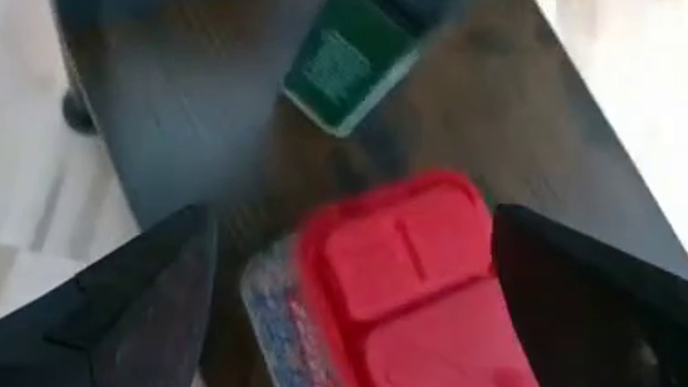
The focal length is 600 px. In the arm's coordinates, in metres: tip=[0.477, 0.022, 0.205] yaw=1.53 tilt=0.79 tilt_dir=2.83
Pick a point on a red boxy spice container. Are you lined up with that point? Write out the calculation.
Red boxy spice container: at (399, 369)
Where the gripper would land if lowered vertically: (327, 249)
Gap right in the picture ≈ 0.015 m
Gap up in the picture ≈ -0.023 m
Picture right, in the arm's axes = (cos(yaw), sin(yaw)) = (cos(1.53), sin(1.53)) = (0.041, 0.999)
Picture up, in the arm's axes = (-sin(yaw), cos(yaw)) = (-0.999, 0.041)
Move = gap right * picture right + gap up * picture up = 0.015 * (0.041, 0.999) + (-0.023) * (-0.999, 0.041) = (0.024, 0.014) m
Goal = tip + move = (0.477, 0.022) + (0.024, 0.014) = (0.501, 0.036) m
Length of the move = sqrt(0.024^2 + 0.014^2) = 0.028 m
Lined up (within 0.02 m)? 0.028 >= 0.02, so no
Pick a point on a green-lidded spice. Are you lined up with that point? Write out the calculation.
Green-lidded spice: at (358, 50)
Where the gripper would land if lowered vertically: (327, 249)
Gap right in the picture ≈ 0.018 m
Gap up in the picture ≈ 0.065 m
Picture right, in the arm's axes = (cos(yaw), sin(yaw)) = (cos(1.53), sin(1.53)) = (0.041, 0.999)
Picture up, in the arm's axes = (-sin(yaw), cos(yaw)) = (-0.999, 0.041)
Move = gap right * picture right + gap up * picture up = 0.018 * (0.041, 0.999) + 0.065 * (-0.999, 0.041) = (-0.064, 0.021) m
Goal = tip + move = (0.477, 0.022) + (-0.064, 0.021) = (0.413, 0.043) m
Length of the move = sqrt((-0.064)^2 + 0.021^2) = 0.067 m
Lined up (within 0.02 m)? 0.067 >= 0.02, so no
